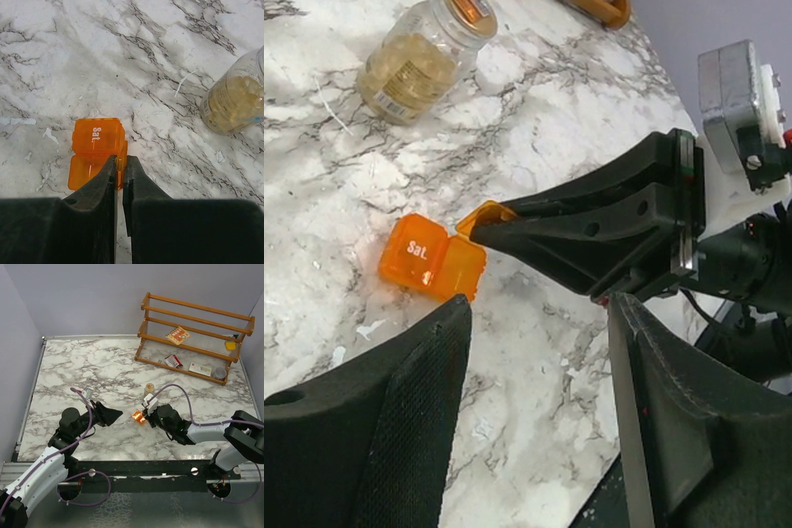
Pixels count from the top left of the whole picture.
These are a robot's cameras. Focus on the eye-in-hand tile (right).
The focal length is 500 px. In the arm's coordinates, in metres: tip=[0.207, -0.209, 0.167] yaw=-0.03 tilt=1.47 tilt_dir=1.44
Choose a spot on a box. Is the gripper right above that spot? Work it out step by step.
Box: at (413, 253)
Where the gripper would land: (330, 401)
Error right in the image ≈ 0.018 m
Error up in the image ≈ 0.081 m
Image right, in the arm's axes = (cos(yaw), sin(yaw)) = (cos(-0.03), sin(-0.03)) = (1.000, -0.030)
Image up, in the arm's axes = (-sin(yaw), cos(yaw)) = (0.030, 1.000)
Move = error right * image right + error up * image up = 0.018 * (1.000, -0.030) + 0.081 * (0.030, 1.000) = (0.020, 0.080) m
Goal = tip + move = (0.207, -0.209) + (0.020, 0.080) = (0.227, -0.129) m
Distance to move = sqrt(0.020^2 + 0.080^2) = 0.082 m
Lined up (within 0.02 m)? 0.082 >= 0.02, so no
